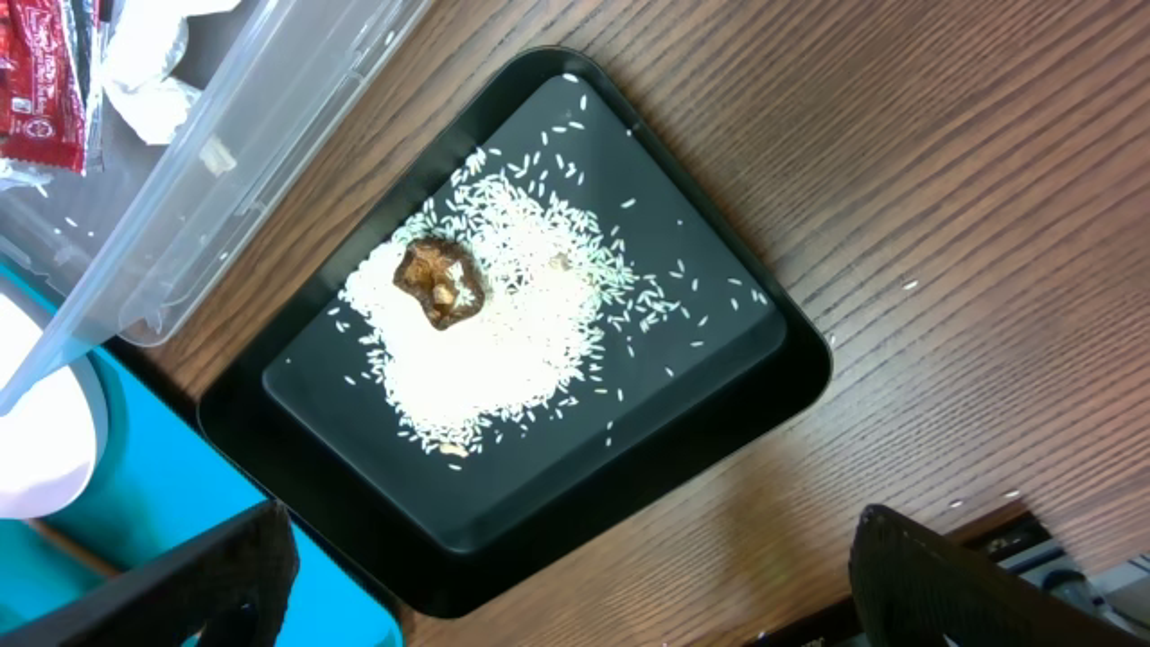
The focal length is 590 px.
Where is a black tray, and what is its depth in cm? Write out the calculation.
Pixel: (737, 432)
Opposite edges: (366, 218), (658, 498)
Size in the image = sqrt((658 - 366)**2 + (498 - 218)**2) = 405 px
True size ~ 19.8 cm
Distance from the camera = focal length * true size / size in the image = 590 * 19.8 / 405 = 28.8 cm
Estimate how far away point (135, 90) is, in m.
0.241
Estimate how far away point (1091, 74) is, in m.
0.224
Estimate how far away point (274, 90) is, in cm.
21.0
